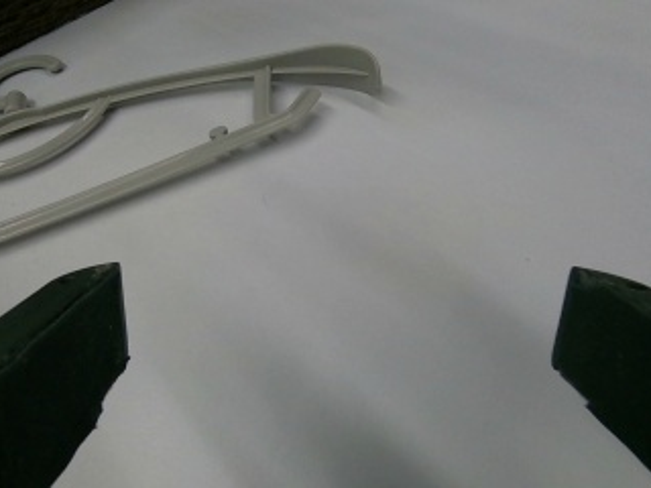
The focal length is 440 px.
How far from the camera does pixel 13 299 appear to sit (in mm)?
194

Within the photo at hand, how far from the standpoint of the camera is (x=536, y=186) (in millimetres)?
211

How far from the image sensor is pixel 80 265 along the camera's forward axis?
0.203m

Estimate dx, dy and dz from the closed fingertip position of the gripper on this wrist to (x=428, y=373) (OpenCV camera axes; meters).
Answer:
(0.036, 0.040, 0.050)

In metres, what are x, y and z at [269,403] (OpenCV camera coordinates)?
(-0.021, 0.058, 0.159)

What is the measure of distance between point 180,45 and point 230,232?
7.36 inches

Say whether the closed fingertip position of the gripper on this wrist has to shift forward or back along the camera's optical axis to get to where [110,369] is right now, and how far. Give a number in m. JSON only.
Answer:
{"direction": "back", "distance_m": 0.034}

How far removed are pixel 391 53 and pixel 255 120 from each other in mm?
104

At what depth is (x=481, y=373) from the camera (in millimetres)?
161

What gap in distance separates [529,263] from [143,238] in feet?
0.571

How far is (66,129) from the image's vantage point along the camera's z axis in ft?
0.876

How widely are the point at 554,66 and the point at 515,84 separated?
0.028m

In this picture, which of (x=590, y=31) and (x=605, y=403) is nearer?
(x=605, y=403)

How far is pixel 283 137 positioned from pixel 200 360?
132 millimetres

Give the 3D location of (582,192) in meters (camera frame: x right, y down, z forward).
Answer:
(0.115, -0.023, 0.207)

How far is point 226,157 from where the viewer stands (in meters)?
0.239

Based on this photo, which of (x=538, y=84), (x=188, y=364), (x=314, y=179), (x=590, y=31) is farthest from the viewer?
(x=590, y=31)

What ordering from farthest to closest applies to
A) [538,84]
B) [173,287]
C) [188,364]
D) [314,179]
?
[538,84] > [314,179] > [173,287] > [188,364]

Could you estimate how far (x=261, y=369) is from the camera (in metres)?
0.167

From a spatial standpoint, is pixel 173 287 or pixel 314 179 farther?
pixel 314 179

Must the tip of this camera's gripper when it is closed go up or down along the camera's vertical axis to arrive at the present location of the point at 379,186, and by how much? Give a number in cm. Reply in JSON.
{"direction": "up", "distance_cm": 3.5}

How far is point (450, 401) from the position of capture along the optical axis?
156mm

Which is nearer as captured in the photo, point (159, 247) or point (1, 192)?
point (159, 247)

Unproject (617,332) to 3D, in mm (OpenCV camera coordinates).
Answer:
(44, 14, 70)

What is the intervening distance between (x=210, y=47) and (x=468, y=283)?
24.5cm

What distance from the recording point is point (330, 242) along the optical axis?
0.200 m

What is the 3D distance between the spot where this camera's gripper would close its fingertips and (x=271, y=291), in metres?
0.079
